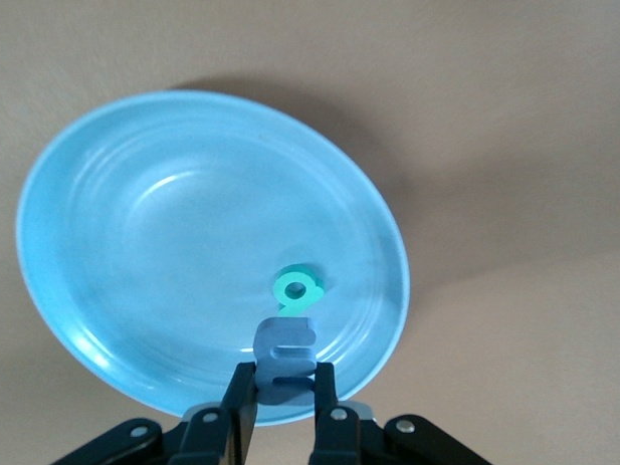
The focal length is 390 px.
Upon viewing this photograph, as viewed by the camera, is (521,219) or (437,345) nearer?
(521,219)

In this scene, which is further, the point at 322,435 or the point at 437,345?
the point at 437,345

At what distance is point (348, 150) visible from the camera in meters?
0.183

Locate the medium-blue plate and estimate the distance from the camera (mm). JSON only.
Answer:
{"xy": [107, 274], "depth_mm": 217}

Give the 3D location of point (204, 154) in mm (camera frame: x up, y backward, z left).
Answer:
(37, -184, 50)

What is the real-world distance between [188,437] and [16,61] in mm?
183

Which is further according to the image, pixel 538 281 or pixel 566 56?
pixel 538 281

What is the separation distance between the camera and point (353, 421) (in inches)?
4.47

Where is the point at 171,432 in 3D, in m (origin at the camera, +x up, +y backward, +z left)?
(-0.062, -0.118, 0.043)

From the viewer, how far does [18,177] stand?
0.668ft

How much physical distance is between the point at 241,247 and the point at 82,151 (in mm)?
86

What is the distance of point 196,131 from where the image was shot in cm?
17.6

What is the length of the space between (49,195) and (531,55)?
223mm

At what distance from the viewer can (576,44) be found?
0.515 feet

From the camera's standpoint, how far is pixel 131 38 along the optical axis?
169mm

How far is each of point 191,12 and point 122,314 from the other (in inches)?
6.58

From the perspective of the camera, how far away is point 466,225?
7.69 inches

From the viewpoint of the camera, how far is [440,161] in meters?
0.182
